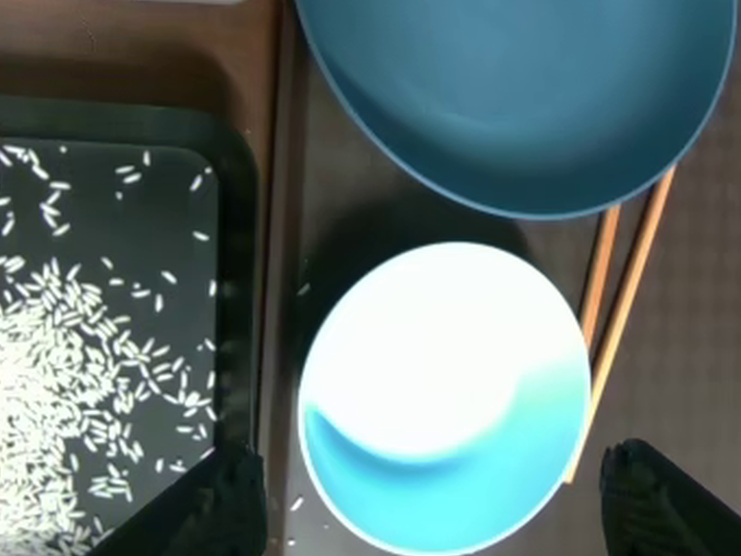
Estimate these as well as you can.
Along where the gripper points, the separation between its tips and the bowl seen at (445, 376) is 185 mm.
I need to move sideways to line up with the bowl seen at (445, 376), and the move is 8 mm to the right.
